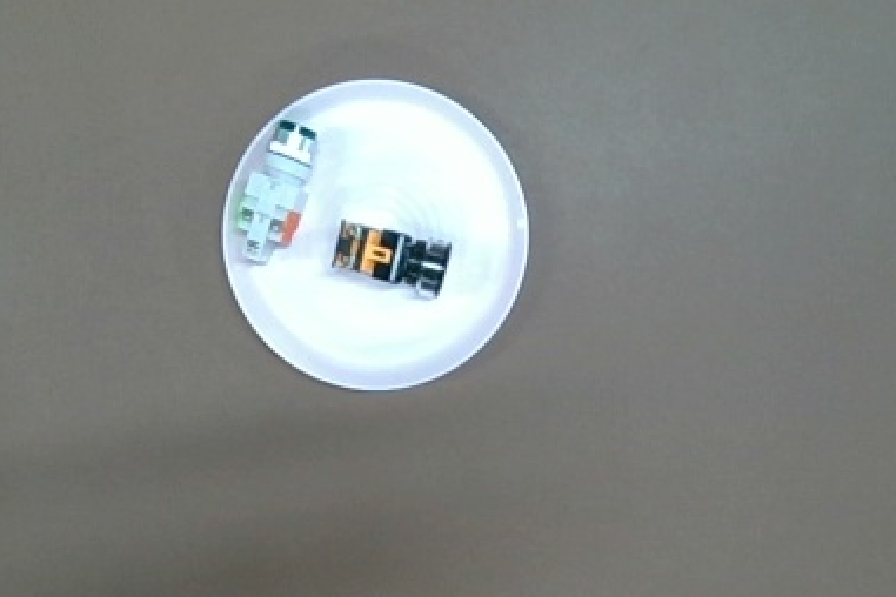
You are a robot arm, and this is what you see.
[request] What's the plate at 410,163's width?
(A) 130 mm
(B) 184 mm
[reply] (B)
